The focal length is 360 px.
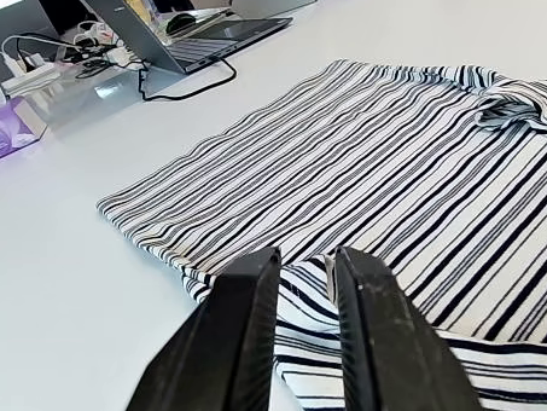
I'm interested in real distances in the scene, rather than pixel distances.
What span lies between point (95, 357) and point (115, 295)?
0.05 metres

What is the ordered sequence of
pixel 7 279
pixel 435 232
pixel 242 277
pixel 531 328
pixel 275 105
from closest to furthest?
pixel 242 277, pixel 531 328, pixel 435 232, pixel 7 279, pixel 275 105

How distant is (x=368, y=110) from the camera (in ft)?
1.16

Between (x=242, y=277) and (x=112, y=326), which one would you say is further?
(x=112, y=326)

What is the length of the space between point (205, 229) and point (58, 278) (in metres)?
0.12

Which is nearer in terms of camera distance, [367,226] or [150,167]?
[367,226]

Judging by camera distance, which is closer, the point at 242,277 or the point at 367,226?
the point at 242,277

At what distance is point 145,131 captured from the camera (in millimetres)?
519

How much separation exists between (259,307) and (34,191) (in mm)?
489

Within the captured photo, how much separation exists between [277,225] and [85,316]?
141mm

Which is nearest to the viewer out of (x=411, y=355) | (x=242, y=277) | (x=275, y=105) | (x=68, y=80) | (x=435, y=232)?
(x=411, y=355)

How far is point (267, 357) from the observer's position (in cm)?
7.4

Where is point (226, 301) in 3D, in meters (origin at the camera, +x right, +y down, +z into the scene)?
(-0.009, 0.019, 0.071)

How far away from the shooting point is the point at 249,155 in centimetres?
36.2

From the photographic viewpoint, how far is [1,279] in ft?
1.09

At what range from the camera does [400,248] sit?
0.20 m

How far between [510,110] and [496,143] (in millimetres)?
34

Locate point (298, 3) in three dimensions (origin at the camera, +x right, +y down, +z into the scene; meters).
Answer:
(0.061, -0.450, 0.868)

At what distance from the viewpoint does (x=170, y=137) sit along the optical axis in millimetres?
469

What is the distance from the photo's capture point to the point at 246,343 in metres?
0.06

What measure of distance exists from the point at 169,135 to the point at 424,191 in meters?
0.33

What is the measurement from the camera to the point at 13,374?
0.24 metres

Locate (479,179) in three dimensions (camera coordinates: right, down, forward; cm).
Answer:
(13.2, -1.7, 22.3)
